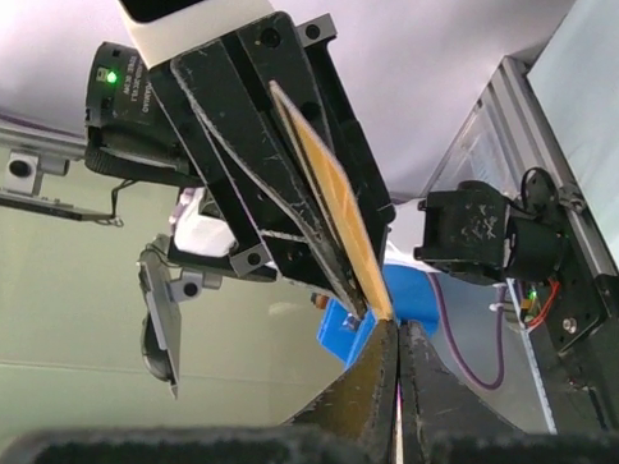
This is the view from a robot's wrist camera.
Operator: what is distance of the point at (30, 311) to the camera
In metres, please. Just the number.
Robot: 1.57
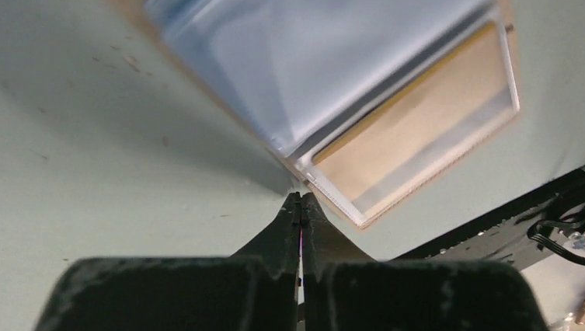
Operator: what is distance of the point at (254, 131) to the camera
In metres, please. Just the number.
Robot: 0.12
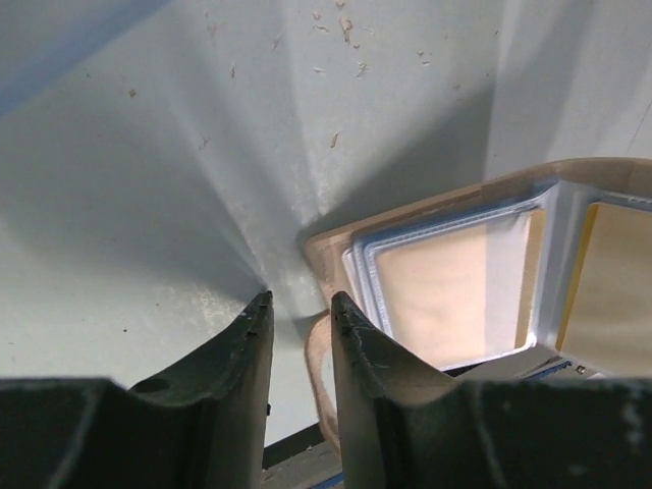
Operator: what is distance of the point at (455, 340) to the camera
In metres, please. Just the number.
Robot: 0.17
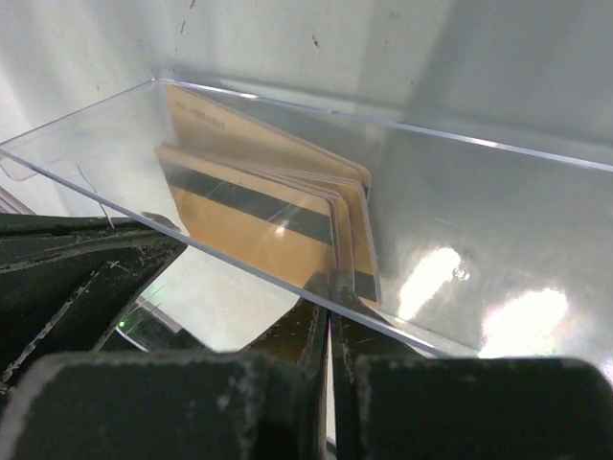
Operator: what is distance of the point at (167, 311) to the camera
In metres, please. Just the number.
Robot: 0.35
